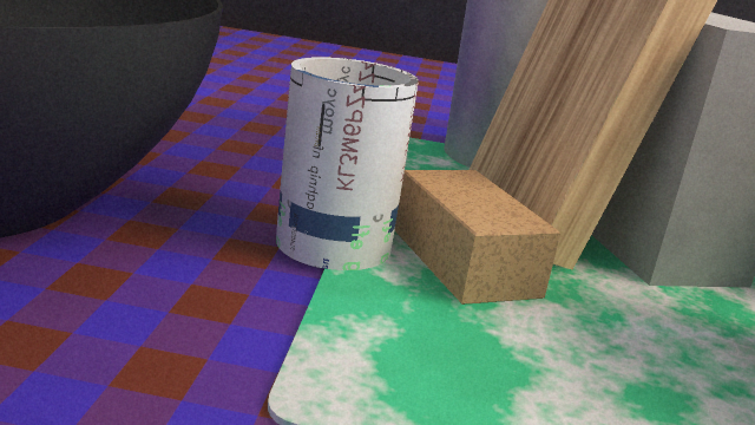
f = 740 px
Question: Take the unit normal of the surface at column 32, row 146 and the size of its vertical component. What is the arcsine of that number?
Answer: 29°.

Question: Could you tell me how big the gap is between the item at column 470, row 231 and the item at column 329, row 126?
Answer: 0.008m.

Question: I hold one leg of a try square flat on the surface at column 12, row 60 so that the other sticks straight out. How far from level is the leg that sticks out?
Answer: 5°.

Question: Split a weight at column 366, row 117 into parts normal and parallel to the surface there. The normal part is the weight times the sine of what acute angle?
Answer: 0°.

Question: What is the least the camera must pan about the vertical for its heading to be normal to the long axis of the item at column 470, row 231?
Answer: 69°.

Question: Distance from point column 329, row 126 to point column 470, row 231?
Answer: 0.065m.

